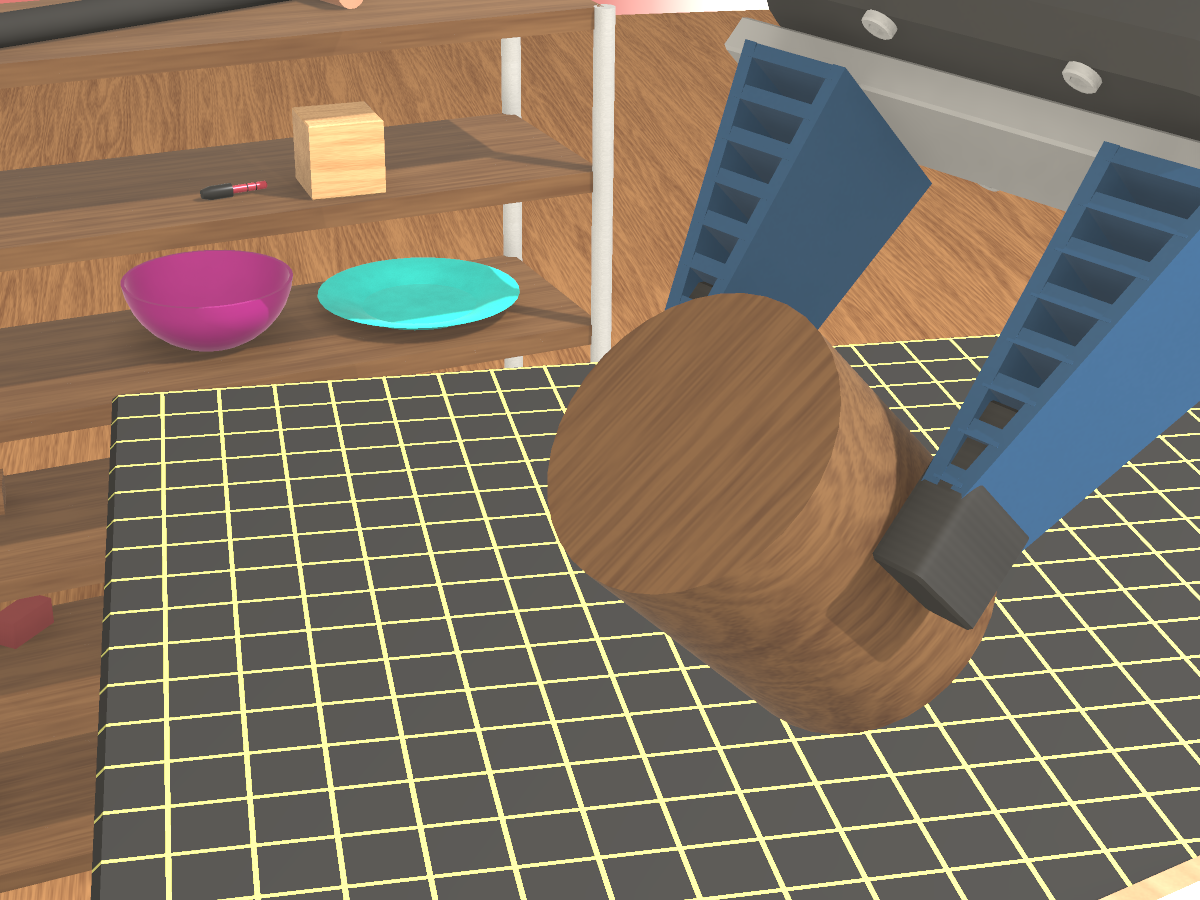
[request] Distance, the spot at pixel (862, 190) to the cylinder located at (754, 511)?
[a] 71 millimeters
[b] 24 millimeters
[c] 41 millimeters
[reply] [a]
[request] Distance, the spot at pixel (402, 59) to the spot at pixel (17, 165)?
[a] 592 millimeters
[b] 206 millimeters
[c] 349 millimeters
[d] 1004 millimeters
[reply] [d]
[request] Distance, the spot at pixel (666, 642) to the spot at pixel (755, 96)?
[a] 206 millimeters
[b] 422 millimeters
[reply] [a]
[request] Distance, the spot at pixel (820, 370) to the spot at pixel (952, 506)?
[a] 12 millimeters
[b] 23 millimeters
[c] 46 millimeters
[reply] [b]
[request] The spot at pixel (862, 190) — depth?
[a] 78 millimeters
[b] 150 millimeters
[c] 40 millimeters
[d] 292 millimeters
[reply] [d]
[request] nearer the camera? the spot at pixel (17, 165) or the cylinder located at (754, 511)
[a] the cylinder located at (754, 511)
[b] the spot at pixel (17, 165)
[reply] [a]
[request] Which of these is closer to the viewer: the spot at pixel (755, 96) or the spot at pixel (952, 506)?
[a] the spot at pixel (755, 96)
[b] the spot at pixel (952, 506)
[reply] [b]
